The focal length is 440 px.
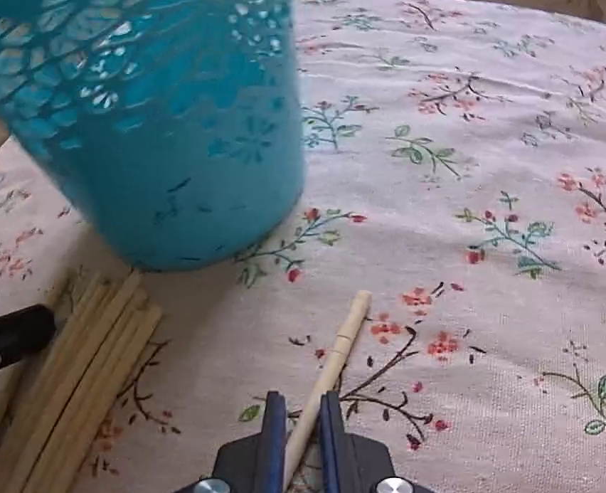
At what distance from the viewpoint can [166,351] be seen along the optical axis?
0.484 feet

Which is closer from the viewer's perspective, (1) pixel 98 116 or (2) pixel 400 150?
(1) pixel 98 116

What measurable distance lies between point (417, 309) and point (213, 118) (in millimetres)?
89

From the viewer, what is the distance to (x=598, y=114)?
0.195 meters

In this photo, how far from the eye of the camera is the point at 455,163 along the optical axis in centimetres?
18.4

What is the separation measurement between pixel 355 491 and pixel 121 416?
0.093 m

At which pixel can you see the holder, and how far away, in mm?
[134,65], 100 mm

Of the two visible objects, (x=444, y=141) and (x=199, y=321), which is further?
(x=444, y=141)

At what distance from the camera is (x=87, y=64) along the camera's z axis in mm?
94

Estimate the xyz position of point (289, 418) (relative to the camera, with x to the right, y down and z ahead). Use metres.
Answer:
(-0.004, 0.052, 0.125)

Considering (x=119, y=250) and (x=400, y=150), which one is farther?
(x=400, y=150)

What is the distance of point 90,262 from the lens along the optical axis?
183mm

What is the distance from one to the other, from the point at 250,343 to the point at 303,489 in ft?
0.173

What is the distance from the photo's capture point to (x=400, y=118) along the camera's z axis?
0.210 m

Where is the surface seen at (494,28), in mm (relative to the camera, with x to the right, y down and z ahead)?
(136, -162, 267)

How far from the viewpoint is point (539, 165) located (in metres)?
0.176

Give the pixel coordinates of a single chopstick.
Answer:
(340, 350)

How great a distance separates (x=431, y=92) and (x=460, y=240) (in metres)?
0.106

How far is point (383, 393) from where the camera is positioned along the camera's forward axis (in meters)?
0.125
